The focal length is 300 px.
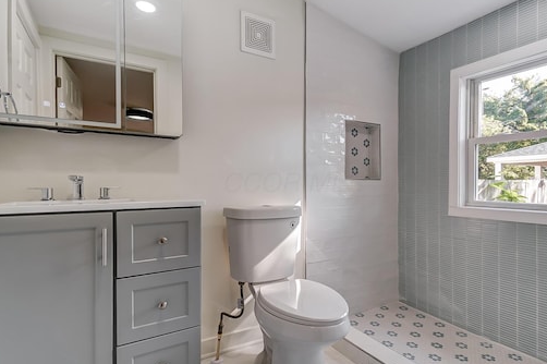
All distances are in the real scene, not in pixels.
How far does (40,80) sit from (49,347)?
3.43 feet

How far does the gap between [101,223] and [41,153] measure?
1.83 feet

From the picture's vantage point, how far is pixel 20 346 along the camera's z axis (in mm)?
1016

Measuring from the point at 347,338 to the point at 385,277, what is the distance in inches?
29.4

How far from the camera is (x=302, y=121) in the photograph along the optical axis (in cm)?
200

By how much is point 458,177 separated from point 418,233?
531 mm

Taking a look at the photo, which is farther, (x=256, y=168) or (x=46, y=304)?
(x=256, y=168)

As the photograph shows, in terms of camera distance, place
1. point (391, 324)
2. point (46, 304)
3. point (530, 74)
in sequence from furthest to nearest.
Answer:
point (391, 324), point (530, 74), point (46, 304)

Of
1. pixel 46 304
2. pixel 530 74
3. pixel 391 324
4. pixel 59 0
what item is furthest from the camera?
pixel 391 324

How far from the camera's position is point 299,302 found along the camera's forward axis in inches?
52.0

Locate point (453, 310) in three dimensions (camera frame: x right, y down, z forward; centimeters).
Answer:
(123, 87, 198)

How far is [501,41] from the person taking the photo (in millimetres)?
1732

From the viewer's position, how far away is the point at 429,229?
2.16 m

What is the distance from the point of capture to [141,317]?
3.89 ft

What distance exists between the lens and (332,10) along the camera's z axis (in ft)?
6.67

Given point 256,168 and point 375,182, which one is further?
point 375,182

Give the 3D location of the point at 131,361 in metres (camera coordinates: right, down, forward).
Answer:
(-0.52, 0.66, 1.16)

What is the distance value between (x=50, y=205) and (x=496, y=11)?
8.11 ft

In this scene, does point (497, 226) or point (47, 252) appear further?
point (497, 226)

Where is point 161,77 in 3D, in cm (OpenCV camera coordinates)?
(-55, -52, 156)

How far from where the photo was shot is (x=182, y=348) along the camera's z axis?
4.12 feet

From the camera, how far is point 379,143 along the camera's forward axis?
2327 mm

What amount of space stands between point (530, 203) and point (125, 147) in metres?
2.24
